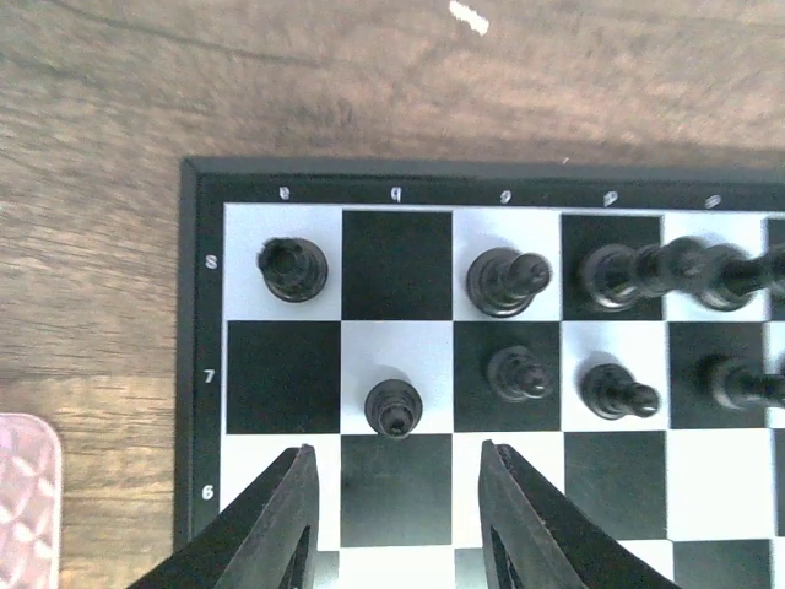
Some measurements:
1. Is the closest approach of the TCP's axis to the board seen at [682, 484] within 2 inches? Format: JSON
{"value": false}
